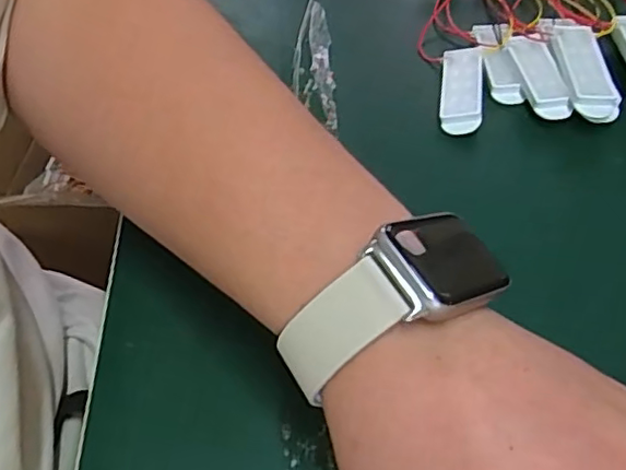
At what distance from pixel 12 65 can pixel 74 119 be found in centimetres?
3.3

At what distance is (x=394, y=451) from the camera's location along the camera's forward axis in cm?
16.4

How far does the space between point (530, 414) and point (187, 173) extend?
123 millimetres

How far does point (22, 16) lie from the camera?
233 mm

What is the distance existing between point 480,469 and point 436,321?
0.136 ft

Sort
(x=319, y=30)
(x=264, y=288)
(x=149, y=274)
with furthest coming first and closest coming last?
(x=319, y=30), (x=149, y=274), (x=264, y=288)

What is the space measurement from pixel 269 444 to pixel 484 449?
0.099 m

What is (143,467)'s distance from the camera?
8.98 inches

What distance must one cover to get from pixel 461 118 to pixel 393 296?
0.166 m

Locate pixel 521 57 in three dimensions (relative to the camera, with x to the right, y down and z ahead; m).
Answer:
(0.109, -0.093, 0.337)

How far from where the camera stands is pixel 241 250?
19.6cm

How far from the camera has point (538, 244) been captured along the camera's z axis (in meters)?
0.279

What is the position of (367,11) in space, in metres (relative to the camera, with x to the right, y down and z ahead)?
(0.035, -0.143, 0.413)

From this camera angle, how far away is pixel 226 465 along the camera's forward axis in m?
0.228

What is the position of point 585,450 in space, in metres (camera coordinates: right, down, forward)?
(0.065, 0.052, 0.155)

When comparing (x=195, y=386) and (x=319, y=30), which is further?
(x=319, y=30)

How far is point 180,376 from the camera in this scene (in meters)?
0.250

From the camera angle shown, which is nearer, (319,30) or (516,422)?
(516,422)

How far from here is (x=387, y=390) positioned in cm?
17.0

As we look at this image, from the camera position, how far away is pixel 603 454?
0.509 feet

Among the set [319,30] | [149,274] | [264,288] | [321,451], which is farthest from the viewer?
[319,30]

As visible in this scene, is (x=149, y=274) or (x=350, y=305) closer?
(x=350, y=305)
